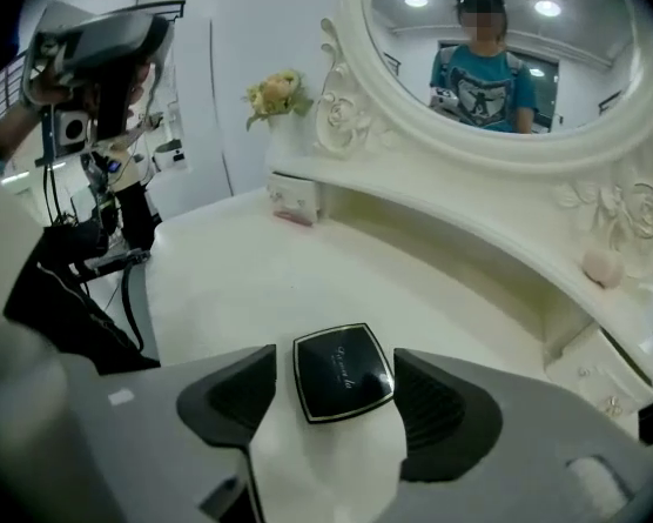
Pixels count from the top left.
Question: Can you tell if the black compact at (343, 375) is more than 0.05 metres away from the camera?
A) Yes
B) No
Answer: A) Yes

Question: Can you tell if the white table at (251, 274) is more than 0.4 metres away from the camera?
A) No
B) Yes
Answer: A) No

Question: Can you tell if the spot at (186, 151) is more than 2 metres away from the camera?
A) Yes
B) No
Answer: B) No

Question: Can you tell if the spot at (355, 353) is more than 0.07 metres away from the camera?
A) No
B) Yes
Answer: B) Yes

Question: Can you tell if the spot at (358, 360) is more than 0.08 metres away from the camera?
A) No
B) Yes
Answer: B) Yes

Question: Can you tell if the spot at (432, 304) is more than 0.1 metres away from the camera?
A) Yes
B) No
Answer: A) Yes

